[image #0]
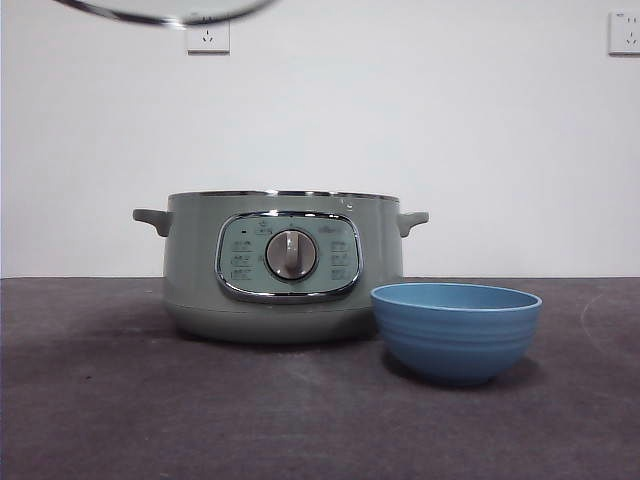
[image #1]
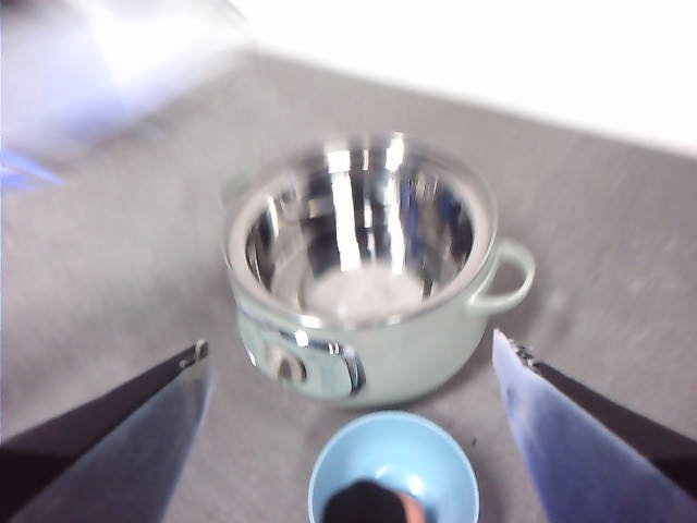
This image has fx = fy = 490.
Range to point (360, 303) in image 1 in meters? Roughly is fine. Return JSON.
{"estimate_m": 0.50}

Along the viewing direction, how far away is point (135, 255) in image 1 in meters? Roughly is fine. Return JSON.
{"estimate_m": 0.62}

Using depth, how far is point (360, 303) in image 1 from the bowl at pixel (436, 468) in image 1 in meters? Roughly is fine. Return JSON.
{"estimate_m": 0.18}

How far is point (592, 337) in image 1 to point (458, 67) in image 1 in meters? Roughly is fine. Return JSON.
{"estimate_m": 0.49}

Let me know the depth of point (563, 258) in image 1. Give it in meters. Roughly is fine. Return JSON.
{"estimate_m": 0.55}

